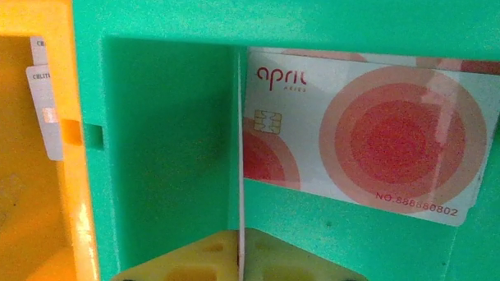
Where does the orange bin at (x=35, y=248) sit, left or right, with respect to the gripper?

left

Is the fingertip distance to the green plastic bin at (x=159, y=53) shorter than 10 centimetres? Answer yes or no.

yes

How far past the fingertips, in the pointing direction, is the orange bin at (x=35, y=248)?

7.5 centimetres

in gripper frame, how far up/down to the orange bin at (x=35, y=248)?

8.4 centimetres down

